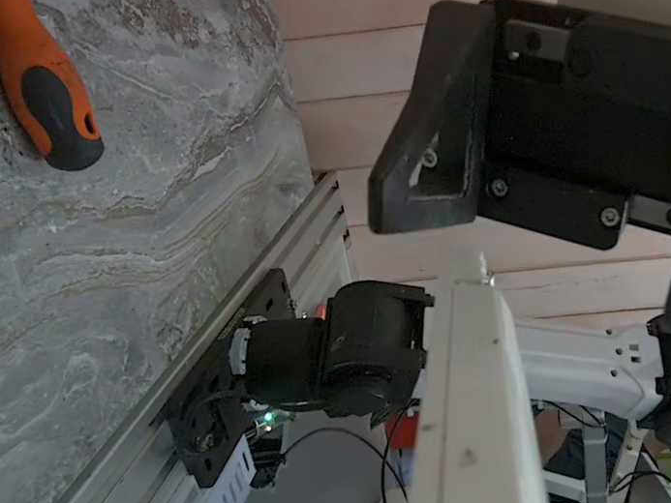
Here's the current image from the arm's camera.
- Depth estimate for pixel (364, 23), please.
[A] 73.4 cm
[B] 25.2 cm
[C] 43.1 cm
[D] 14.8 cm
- [A]
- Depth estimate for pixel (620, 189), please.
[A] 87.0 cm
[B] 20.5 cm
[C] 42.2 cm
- [B]
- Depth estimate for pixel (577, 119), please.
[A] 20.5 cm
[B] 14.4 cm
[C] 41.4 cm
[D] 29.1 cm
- [A]
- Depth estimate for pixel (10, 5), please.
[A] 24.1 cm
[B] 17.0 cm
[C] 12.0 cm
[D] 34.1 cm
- [D]
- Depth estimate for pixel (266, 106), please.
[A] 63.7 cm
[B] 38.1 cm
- [A]
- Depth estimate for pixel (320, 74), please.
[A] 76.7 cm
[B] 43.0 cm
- [A]
